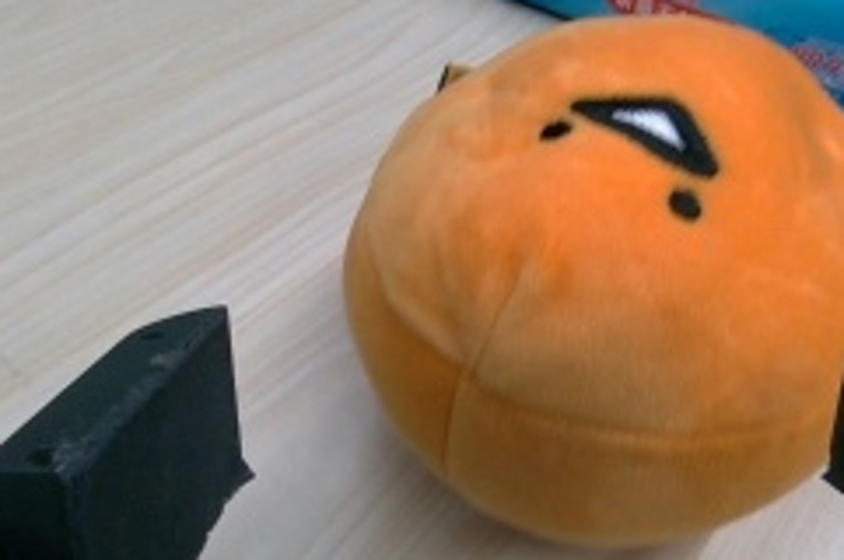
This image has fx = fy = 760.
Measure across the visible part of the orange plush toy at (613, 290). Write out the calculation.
Actual size ~ 11.2 cm
Opposite edges: (487, 513), (759, 35)
Size in pixels = sqrt((759 - 487)**2 + (513 - 35)**2) = 550 px
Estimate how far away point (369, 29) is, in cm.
34.9
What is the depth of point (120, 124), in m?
0.291
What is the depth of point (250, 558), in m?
0.183
